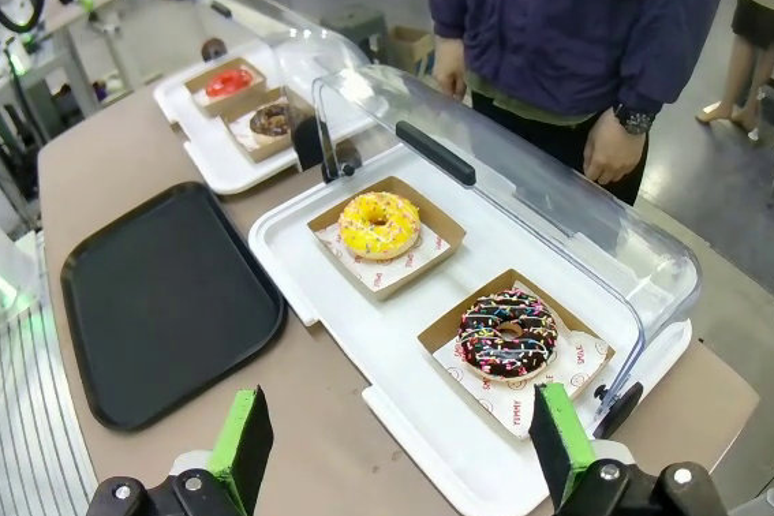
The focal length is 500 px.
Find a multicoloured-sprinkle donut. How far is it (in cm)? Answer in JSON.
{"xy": [515, 354], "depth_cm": 45.1}
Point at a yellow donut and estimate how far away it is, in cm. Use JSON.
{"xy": [378, 223], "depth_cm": 58.9}
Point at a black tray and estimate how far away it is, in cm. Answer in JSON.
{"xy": [172, 305], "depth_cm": 56.6}
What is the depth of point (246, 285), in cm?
57.6
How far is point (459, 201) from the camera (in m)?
0.625
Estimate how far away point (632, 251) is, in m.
0.361
